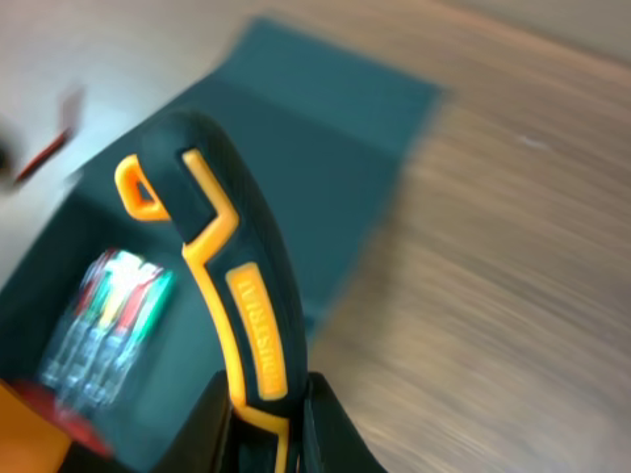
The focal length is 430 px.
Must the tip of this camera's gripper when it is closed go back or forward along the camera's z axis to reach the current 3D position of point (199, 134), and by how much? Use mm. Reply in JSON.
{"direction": "back", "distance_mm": 30}

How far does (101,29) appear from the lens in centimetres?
40.7

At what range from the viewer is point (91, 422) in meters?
0.310

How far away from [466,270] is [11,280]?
0.336 metres

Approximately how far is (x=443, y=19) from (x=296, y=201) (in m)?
0.249

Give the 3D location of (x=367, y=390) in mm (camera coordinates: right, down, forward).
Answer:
(38, 117, 328)

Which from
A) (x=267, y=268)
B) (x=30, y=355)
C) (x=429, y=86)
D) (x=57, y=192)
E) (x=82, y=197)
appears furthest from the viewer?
(x=429, y=86)

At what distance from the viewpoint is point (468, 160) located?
1.244 feet

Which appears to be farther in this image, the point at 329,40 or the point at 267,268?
the point at 329,40

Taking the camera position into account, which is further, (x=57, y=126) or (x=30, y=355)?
(x=57, y=126)

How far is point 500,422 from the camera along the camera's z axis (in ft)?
1.069

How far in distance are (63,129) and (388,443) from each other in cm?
38.9

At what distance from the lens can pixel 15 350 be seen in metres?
0.301

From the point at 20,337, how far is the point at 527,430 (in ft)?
1.256

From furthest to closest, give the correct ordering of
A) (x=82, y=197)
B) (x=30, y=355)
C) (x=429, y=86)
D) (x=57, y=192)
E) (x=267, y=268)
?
(x=429, y=86), (x=57, y=192), (x=30, y=355), (x=82, y=197), (x=267, y=268)

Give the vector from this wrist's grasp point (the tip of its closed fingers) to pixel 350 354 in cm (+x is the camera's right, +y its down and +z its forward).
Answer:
(3.7, 5.6, 24.0)

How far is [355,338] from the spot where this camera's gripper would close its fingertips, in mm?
251

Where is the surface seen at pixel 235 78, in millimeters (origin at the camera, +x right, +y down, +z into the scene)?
(-75, -149, 394)

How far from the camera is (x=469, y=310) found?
34.6 centimetres

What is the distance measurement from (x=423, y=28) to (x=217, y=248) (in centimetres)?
41.5

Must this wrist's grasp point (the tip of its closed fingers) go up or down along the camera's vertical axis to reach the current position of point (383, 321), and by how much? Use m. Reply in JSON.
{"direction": "down", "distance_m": 0.032}

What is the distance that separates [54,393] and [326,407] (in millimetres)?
330

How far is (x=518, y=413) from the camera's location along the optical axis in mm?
328

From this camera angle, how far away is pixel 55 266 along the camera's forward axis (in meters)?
0.301

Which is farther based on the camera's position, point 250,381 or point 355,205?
point 355,205

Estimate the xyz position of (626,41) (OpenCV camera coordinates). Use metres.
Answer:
(0.265, -0.168, 0.394)

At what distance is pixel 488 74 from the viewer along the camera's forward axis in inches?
15.82
